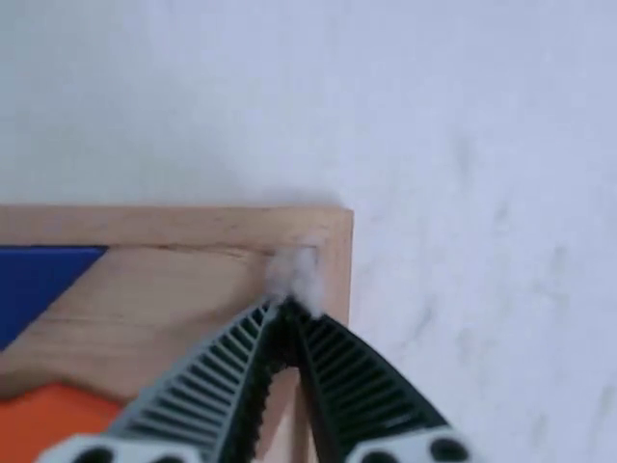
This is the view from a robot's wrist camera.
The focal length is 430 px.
### closer one? pixel (508, 331) / pixel (266, 59)
pixel (266, 59)

### Find out if pixel (55, 73) is farther than 10 inches from the camera
no

### how far is pixel (203, 222) from pixel (266, 59) in real life
1.8 inches

### what is distance of pixel (249, 16) to the camera
4.4 inches

### Need to know the nearer one: pixel (203, 222) or pixel (559, 399).
pixel (203, 222)

### Depth to pixel (426, 190), please.
4.9 inches

